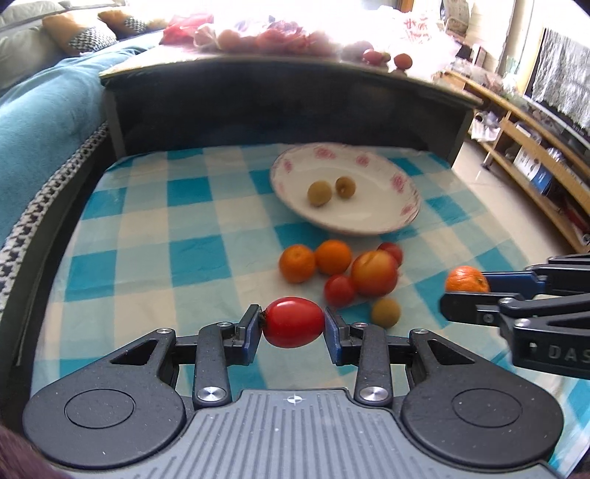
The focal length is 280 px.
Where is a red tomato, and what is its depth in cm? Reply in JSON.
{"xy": [293, 322], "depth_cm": 13.5}
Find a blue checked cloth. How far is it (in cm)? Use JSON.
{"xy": [155, 236], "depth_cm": 25.8}
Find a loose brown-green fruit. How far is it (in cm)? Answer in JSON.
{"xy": [385, 312], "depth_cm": 21.6}
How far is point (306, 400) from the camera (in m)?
0.054
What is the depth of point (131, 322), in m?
0.192
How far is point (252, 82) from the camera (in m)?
0.322
